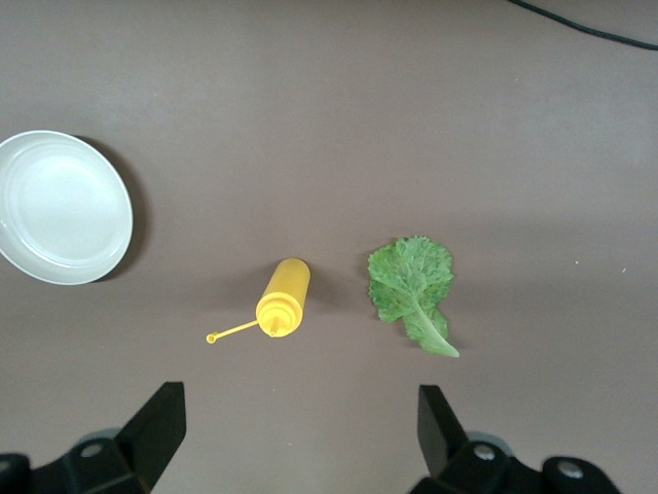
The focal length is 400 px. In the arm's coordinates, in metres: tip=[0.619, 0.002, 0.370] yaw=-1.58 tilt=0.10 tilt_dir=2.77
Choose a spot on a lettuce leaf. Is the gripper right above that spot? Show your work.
Lettuce leaf: pixel (412, 277)
Spot straight below the gripper: (330, 235)
Offset right in the image ≈ 0.105 m
Offset up in the image ≈ -0.053 m
Image right, in the arm's axes = (cos(yaw), sin(yaw)) = (cos(-1.58), sin(-1.58)) = (-0.009, -1.000)
Image up, in the arm's axes = (-sin(yaw), cos(yaw)) = (1.000, -0.009)
Move = offset right × image right + offset up × image up = 0.105 × (-0.009, -1.000) + (-0.053) × (1.000, -0.009) = (-0.054, -0.105) m
New position = tip + move = (0.619, 0.002) + (-0.054, -0.105) = (0.565, -0.103) m
Length of the move = √((-0.054)² + (-0.105)²) = 0.118 m
Lined up (within 0.02 m)? 0.118 ≥ 0.02, so no
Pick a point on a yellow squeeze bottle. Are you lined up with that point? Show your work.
Yellow squeeze bottle: pixel (280, 309)
Spot straight below the gripper: (330, 235)
Offset right in the image ≈ -0.046 m
Offset up in the image ≈ -0.046 m
Image right, in the arm's axes = (cos(yaw), sin(yaw)) = (cos(-1.58), sin(-1.58)) = (-0.009, -1.000)
Image up, in the arm's axes = (-sin(yaw), cos(yaw)) = (1.000, -0.009)
Move = offset right × image right + offset up × image up = -0.046 × (-0.009, -1.000) + (-0.046) × (1.000, -0.009) = (-0.046, 0.046) m
New position = tip + move = (0.619, 0.002) + (-0.046, 0.046) = (0.573, 0.048) m
Length of the move = √((-0.046)² + 0.046²) = 0.065 m
Lined up (within 0.02 m)? 0.065 ≥ 0.02, so no
